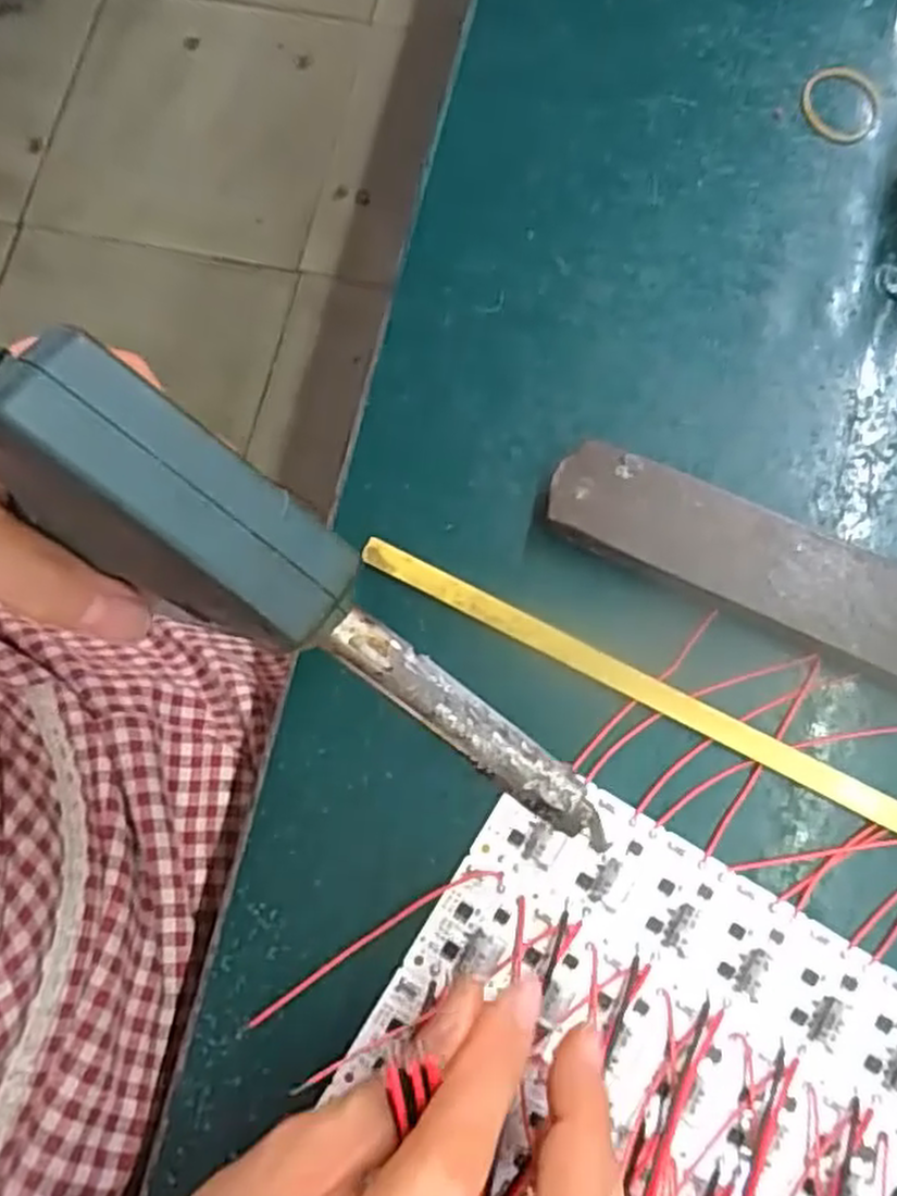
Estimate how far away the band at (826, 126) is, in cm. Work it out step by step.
Edges: (799, 105), (879, 105)
True span ≈ 3.1 cm
Apparent span = 879 − 799 = 80 px
Focal length ≈ 850 px
Distance = focal length × true span ÷ apparent span = 850 × 3.1 ÷ 80 = 32.9 cm
